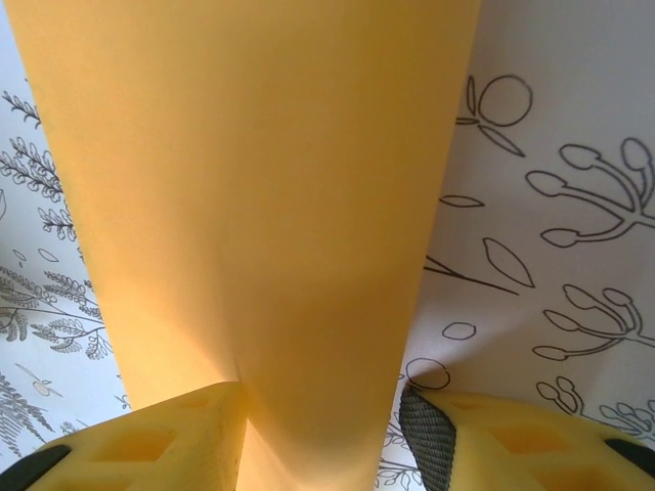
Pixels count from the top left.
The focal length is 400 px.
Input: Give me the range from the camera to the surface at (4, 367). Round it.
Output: ~6 inches
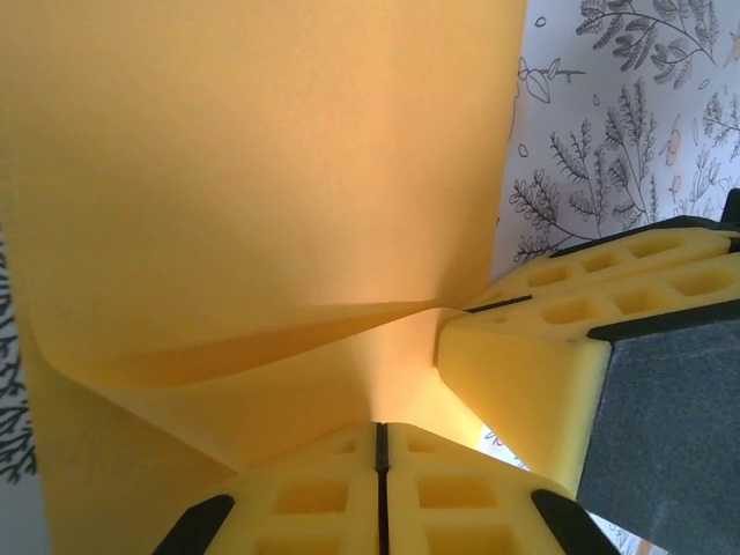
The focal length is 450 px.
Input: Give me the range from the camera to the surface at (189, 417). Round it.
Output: ~3 inches
